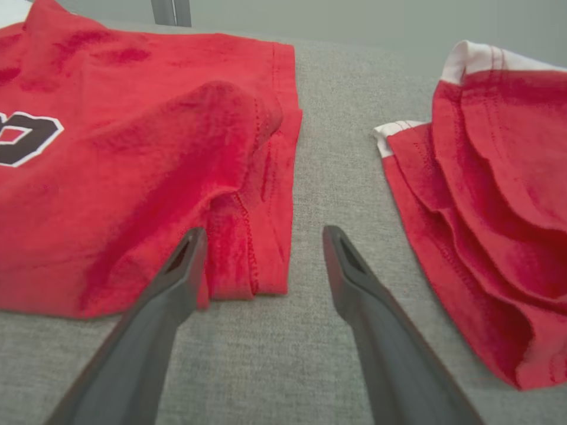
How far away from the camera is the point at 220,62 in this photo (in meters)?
0.214

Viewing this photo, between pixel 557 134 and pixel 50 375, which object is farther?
pixel 557 134

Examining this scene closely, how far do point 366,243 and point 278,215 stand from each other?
0.045 metres

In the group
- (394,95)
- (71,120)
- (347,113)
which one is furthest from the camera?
(394,95)

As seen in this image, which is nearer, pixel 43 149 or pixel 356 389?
pixel 356 389

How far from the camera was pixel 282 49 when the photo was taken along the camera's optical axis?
9.15 inches

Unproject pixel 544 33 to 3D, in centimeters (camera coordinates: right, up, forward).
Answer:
(47.3, 32.4, 54.5)

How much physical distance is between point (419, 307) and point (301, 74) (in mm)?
195

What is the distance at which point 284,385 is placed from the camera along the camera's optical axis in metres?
0.106

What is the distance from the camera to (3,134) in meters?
0.142

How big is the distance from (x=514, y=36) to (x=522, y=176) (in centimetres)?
59.8

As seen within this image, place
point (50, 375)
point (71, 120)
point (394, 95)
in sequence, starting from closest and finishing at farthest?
1. point (50, 375)
2. point (71, 120)
3. point (394, 95)

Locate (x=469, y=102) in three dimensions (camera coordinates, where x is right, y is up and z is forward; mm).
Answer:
(105, 62, 173)

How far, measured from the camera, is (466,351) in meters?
0.124

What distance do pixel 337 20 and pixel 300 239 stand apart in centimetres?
55.9

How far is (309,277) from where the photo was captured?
0.428ft

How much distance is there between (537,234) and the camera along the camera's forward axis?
0.115 m

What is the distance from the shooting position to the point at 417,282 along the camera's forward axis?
0.453 feet

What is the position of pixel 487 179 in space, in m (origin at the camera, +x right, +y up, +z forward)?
(0.095, 0.016, 0.144)

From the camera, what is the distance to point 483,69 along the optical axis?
0.532ft

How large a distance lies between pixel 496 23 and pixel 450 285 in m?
0.634

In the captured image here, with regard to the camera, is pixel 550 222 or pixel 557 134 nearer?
pixel 550 222

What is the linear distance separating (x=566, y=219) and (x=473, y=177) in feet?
0.128
